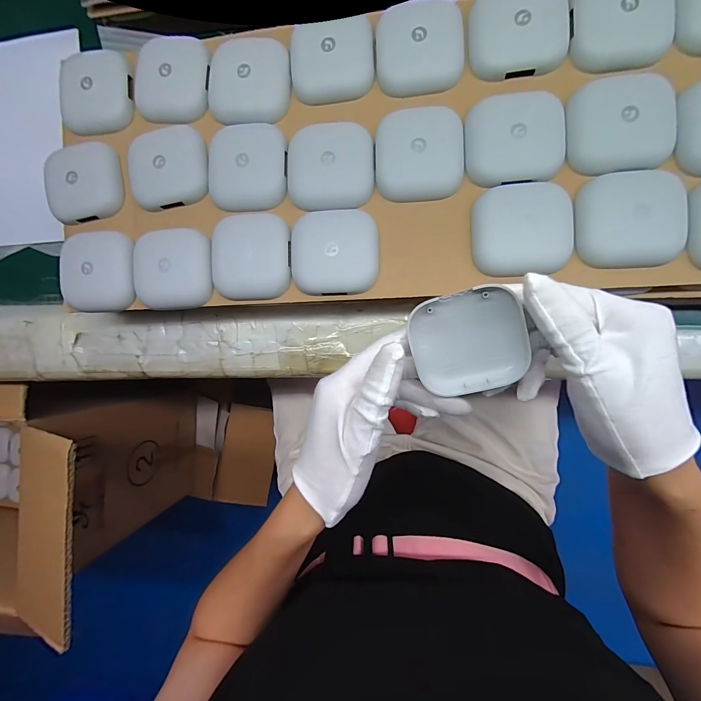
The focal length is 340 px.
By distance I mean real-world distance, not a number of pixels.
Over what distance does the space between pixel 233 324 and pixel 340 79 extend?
0.218 meters

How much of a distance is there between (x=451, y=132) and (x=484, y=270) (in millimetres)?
103

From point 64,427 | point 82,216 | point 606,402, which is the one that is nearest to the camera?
point 606,402

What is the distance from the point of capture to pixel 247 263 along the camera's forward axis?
0.267 metres

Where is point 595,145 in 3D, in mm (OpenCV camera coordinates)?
(169, -141, 232)

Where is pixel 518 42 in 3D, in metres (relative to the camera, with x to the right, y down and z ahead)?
(0.118, -0.217, 0.236)

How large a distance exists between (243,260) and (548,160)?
234 millimetres

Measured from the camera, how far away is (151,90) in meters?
0.276

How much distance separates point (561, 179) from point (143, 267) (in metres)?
0.324

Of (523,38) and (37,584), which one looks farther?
(37,584)

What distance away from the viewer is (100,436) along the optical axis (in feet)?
1.684

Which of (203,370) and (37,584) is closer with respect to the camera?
(203,370)

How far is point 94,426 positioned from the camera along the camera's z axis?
0.502 m

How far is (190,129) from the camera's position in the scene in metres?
0.275

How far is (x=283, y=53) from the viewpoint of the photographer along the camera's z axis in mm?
261

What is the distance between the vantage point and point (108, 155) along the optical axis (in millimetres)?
282

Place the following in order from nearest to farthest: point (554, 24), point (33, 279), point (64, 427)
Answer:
point (554, 24) → point (33, 279) → point (64, 427)

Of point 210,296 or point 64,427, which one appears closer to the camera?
point 210,296

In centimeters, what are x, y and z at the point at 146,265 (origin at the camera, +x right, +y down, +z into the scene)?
(-16.4, -6.8, 27.1)

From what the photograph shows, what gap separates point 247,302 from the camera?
0.901ft

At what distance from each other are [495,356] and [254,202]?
0.212 meters

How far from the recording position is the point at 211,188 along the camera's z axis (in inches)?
10.57

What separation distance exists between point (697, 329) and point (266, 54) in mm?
404
